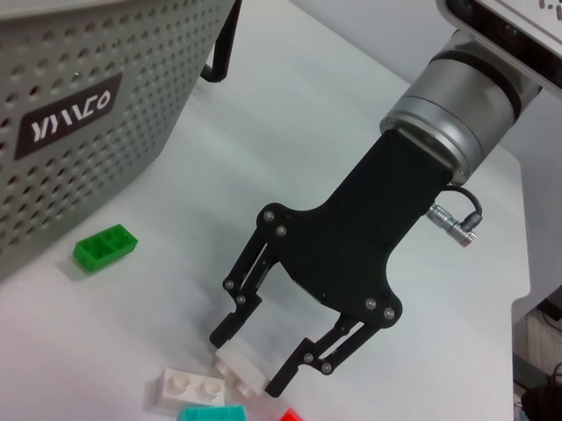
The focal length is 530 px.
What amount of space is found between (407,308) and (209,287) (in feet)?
0.548

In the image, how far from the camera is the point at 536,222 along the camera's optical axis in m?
0.891

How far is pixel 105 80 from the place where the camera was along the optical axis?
0.715 feet

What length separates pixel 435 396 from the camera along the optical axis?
354 millimetres

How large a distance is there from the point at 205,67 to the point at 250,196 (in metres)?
0.147

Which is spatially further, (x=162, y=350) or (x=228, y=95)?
(x=228, y=95)

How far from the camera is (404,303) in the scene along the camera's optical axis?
41.4 centimetres

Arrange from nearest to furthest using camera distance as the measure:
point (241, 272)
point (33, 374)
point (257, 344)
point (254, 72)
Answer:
1. point (33, 374)
2. point (241, 272)
3. point (257, 344)
4. point (254, 72)

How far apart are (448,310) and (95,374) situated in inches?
11.47

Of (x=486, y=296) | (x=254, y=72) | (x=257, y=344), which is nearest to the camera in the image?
(x=257, y=344)

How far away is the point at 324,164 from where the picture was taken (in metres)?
0.518

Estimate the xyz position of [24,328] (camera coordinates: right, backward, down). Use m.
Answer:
(-0.117, -0.251, 0.053)

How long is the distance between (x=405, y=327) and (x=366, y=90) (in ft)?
1.399

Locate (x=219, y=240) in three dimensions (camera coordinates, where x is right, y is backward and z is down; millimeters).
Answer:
(-37, -362, 18)

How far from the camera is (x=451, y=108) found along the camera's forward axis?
24.1cm

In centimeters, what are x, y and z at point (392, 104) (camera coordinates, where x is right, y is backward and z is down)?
(16.3, -74.6, -15.2)

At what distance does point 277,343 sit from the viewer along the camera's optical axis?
320 mm

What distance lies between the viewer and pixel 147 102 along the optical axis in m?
0.276

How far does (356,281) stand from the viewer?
0.250 meters

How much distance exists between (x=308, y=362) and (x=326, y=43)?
0.632m

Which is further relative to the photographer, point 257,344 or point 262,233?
point 257,344

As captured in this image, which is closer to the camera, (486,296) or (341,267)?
(341,267)

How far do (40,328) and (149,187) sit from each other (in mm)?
135
